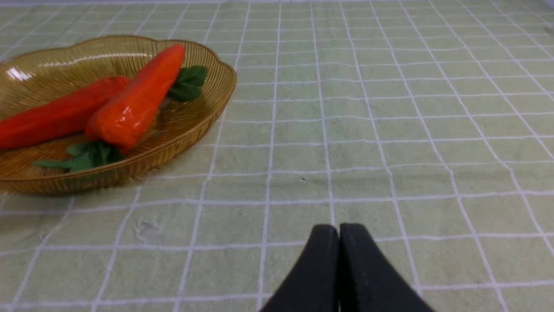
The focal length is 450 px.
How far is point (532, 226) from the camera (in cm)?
32.8
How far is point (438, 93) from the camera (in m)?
0.505
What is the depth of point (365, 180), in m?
0.370
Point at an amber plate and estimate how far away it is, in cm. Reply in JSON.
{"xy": [38, 76], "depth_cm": 46.5}
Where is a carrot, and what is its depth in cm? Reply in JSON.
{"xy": [58, 119], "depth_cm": 38.8}
